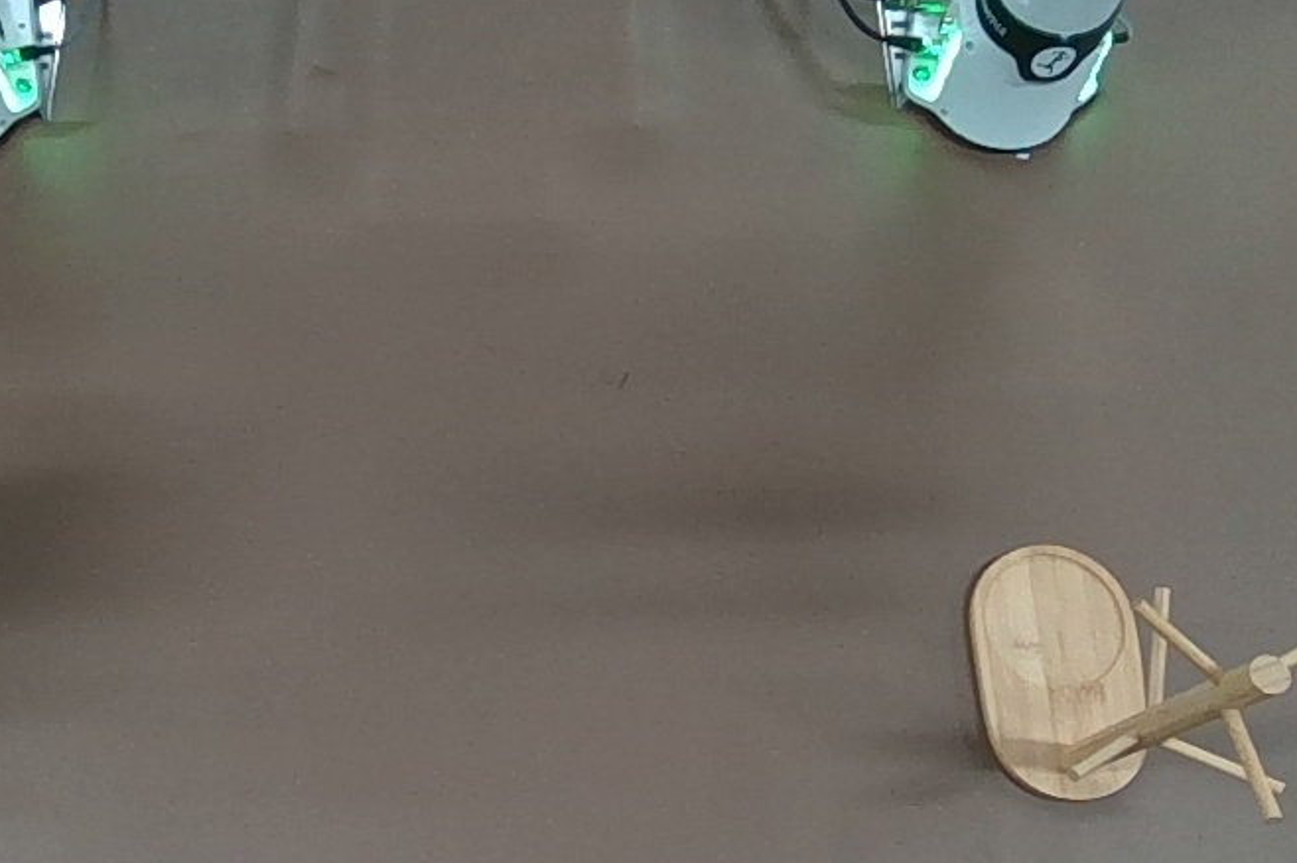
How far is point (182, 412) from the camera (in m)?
1.198
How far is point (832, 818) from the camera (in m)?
1.055
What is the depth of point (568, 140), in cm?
128.6
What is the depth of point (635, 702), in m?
1.093
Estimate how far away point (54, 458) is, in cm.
118.8
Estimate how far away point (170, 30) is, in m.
1.352
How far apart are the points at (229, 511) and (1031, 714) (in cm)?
71.1
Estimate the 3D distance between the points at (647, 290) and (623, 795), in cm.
48.4
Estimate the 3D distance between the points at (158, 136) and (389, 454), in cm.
43.2
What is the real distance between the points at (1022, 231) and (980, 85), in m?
0.146
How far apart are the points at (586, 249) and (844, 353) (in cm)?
26.4
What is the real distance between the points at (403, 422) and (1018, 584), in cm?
56.2
